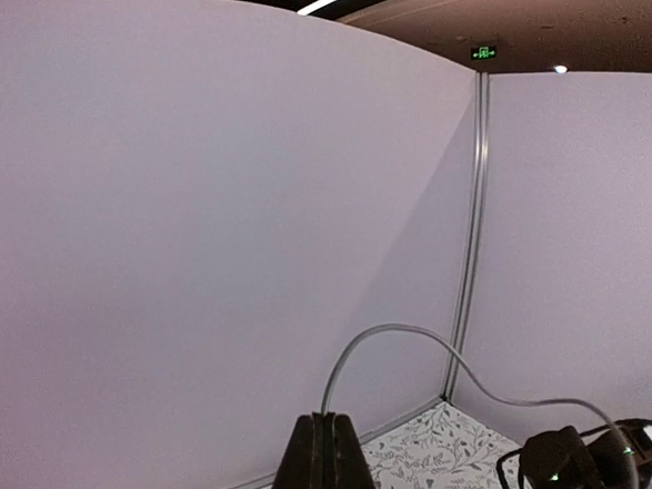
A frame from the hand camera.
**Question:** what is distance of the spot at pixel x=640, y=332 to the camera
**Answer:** 60.9 cm

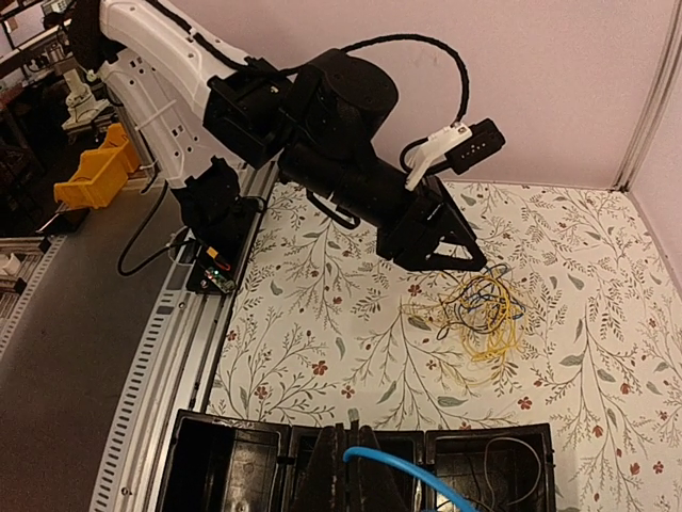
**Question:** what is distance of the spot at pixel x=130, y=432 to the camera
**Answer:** 37.1 cm

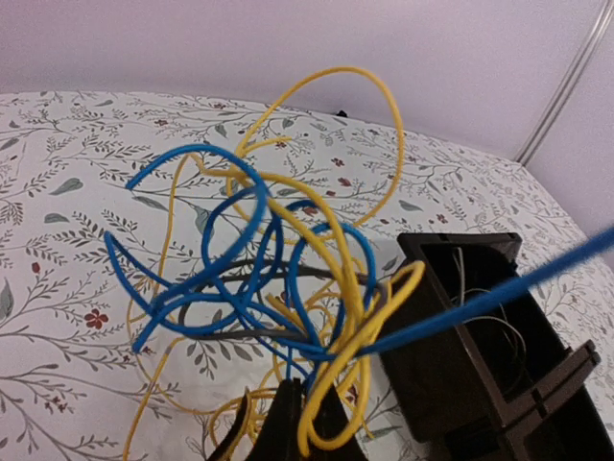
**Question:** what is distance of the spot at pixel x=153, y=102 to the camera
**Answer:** 36.7 cm

